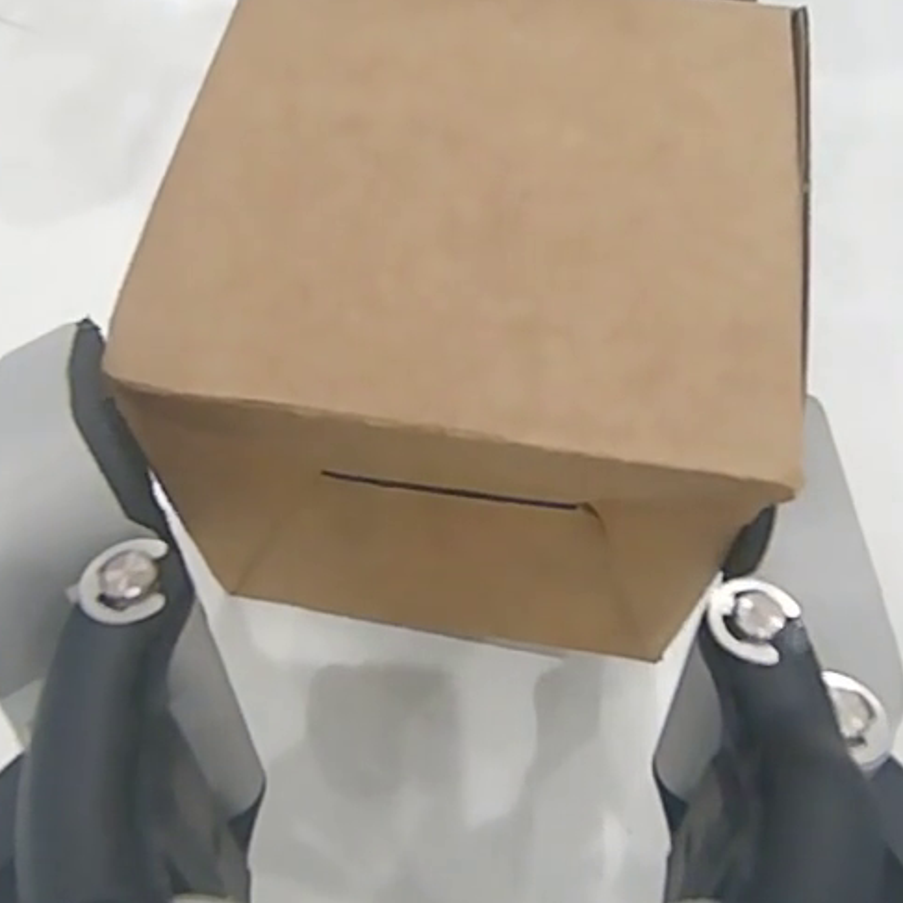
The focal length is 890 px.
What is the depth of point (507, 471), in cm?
10.5
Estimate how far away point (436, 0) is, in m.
0.130
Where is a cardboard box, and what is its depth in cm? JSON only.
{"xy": [455, 536], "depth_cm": 12.4}
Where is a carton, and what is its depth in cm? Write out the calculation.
Pixel: (470, 203)
Endpoints: (131, 260), (807, 342)
Size in pixels = √((807 − 131)² + (342 − 260)²) = 681 px
Physical size ≈ 8.2 cm
Depth = focal length × physical size ÷ size in pixels = 890 × 8.2 ÷ 681 = 10.7 cm
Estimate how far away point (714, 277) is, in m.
0.109
